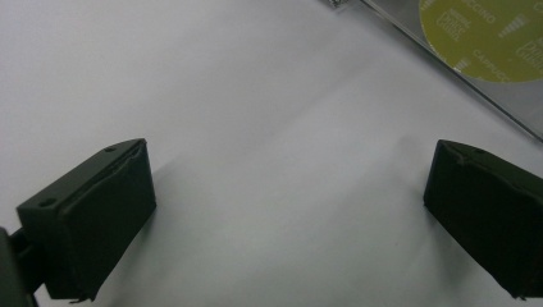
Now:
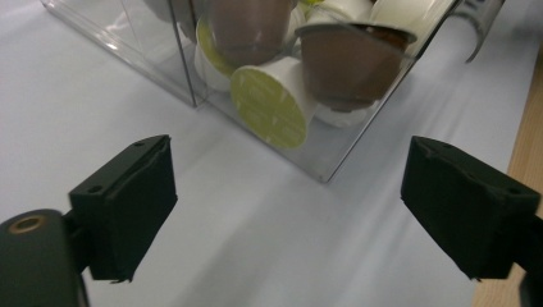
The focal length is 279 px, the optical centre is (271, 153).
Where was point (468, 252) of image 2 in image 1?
on the gripper
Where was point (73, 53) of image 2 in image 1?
out of view
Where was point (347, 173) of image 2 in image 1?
out of view
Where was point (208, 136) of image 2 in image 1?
[354, 51]
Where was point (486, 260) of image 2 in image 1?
on the gripper
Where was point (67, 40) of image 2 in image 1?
out of view
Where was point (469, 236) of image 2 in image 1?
on the gripper
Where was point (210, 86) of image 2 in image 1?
out of view
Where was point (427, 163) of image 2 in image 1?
on the gripper
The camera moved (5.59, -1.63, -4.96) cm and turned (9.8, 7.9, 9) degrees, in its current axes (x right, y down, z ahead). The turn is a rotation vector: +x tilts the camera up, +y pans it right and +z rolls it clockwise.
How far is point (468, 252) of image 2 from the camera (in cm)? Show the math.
Match in image 1: it moves with the camera, so can't triangulate
Estimated depth ≈ 7.2 cm
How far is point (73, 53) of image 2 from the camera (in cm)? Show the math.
Match in image 1: out of view, so can't triangulate
Estimated depth ≈ 22.0 cm
